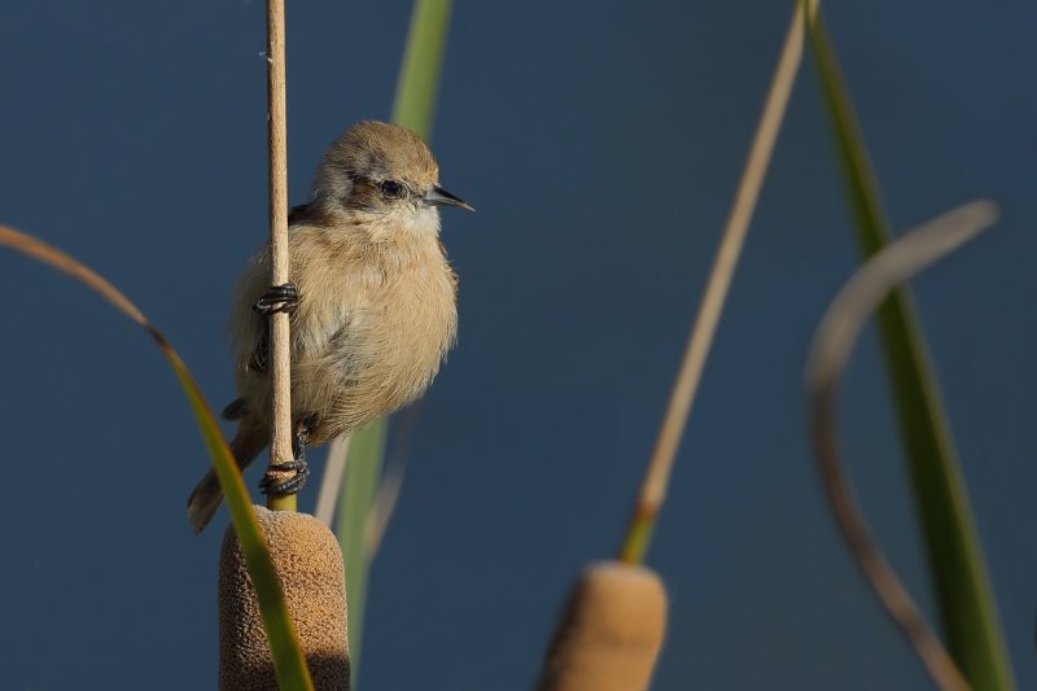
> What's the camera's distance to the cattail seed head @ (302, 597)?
44.9 centimeters
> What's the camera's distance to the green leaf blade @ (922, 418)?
42.4 centimeters
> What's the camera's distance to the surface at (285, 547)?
45.2 centimeters
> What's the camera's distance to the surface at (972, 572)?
40.9 centimeters
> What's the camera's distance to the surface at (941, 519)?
41.8 centimeters
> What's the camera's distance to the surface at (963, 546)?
41.2 centimeters
